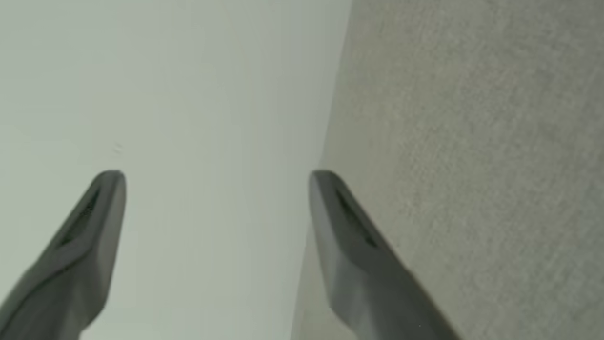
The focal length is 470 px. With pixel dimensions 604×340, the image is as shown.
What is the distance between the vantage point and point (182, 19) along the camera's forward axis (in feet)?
1.829

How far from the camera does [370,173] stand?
335mm

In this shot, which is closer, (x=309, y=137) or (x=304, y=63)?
(x=304, y=63)

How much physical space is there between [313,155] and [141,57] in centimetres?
28.3

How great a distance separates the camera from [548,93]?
18.2 cm

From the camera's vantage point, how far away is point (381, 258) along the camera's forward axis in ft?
0.285

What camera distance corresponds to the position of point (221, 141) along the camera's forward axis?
2.177ft

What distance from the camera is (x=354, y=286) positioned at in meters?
0.085

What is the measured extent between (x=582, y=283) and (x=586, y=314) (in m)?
0.010

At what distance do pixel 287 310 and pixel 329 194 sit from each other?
838mm

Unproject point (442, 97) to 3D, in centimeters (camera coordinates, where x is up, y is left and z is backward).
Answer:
(3.6, -6.7, -24.5)

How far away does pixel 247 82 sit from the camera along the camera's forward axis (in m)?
0.619

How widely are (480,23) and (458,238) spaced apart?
3.81 inches

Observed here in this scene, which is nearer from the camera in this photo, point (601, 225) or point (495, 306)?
point (601, 225)

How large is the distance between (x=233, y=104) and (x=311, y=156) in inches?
5.62

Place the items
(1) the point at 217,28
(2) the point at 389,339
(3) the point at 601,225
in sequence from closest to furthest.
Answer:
(2) the point at 389,339, (3) the point at 601,225, (1) the point at 217,28

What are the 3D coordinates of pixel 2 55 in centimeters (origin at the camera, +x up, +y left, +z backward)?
(14.9, 38.5, -54.3)

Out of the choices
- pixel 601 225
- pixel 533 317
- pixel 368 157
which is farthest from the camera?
pixel 368 157

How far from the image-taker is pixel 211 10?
0.557 meters

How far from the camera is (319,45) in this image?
60.5 cm

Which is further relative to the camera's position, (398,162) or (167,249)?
(167,249)

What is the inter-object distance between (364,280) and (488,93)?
0.154 meters

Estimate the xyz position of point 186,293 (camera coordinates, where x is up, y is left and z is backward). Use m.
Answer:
(-0.227, 0.210, -0.834)
